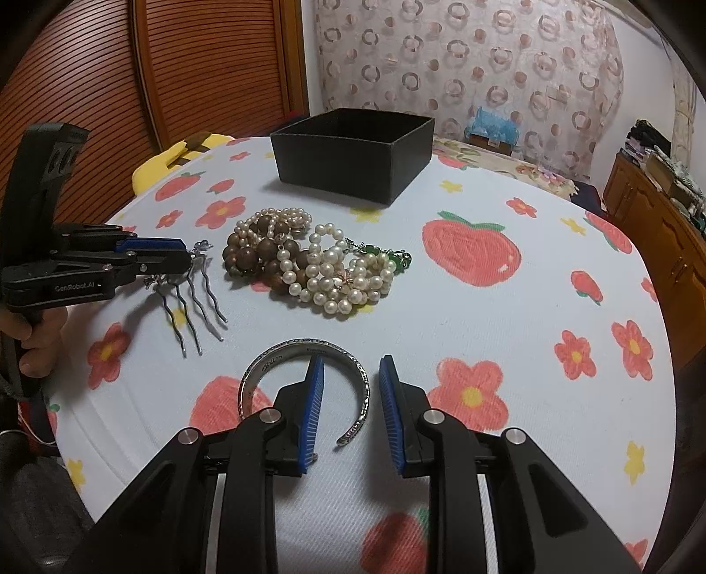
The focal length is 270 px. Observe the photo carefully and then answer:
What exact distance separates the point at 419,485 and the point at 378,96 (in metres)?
2.315

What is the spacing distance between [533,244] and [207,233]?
286 mm

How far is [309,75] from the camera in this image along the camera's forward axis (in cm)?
170.8

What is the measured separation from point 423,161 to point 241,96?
3.531 feet

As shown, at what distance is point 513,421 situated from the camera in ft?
0.351

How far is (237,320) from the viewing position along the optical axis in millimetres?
155

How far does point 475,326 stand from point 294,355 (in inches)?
4.01

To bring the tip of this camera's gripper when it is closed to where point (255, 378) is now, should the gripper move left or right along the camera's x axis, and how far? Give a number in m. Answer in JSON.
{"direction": "left", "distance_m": 0.050}

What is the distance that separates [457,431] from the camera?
0.225ft

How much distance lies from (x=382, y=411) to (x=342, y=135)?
331 mm

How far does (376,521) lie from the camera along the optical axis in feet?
0.279

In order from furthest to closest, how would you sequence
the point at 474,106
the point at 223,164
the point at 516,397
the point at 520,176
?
1. the point at 474,106
2. the point at 520,176
3. the point at 223,164
4. the point at 516,397

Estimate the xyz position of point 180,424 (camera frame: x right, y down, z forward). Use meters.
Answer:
(-0.091, 0.068, 0.112)

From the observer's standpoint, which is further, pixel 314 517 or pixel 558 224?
pixel 558 224

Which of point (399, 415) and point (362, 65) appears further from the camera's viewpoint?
point (362, 65)

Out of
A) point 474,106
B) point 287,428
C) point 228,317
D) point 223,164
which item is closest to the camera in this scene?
point 287,428

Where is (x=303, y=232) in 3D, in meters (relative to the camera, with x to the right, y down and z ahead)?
(-0.037, -0.051, 0.206)

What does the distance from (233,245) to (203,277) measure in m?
0.033

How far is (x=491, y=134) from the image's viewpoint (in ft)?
4.724

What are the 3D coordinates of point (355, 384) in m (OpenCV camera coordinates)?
(0.002, 0.042, 0.127)

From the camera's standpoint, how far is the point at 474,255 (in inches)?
7.15

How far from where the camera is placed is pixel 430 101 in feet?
5.149

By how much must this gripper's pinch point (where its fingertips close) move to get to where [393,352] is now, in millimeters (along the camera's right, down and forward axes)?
(20, -8, 8)

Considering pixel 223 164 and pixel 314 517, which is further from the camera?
pixel 223 164

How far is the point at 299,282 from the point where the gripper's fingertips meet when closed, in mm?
61

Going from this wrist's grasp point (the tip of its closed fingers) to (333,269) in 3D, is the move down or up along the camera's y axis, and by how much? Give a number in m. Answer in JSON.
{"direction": "up", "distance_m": 0.053}

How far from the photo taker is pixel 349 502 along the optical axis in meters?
0.091
